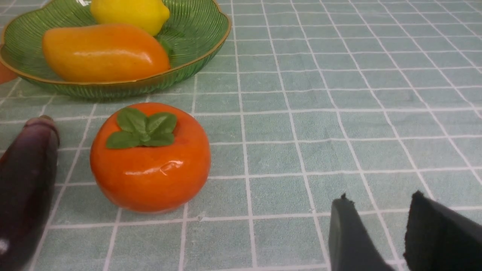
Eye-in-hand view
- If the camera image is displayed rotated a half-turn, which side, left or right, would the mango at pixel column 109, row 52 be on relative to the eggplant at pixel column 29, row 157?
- left
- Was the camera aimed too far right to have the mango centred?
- yes
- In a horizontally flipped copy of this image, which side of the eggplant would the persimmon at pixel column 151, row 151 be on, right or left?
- left
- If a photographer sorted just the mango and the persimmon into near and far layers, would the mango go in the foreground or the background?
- the background
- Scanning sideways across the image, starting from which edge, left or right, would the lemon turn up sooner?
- left
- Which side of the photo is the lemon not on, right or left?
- right
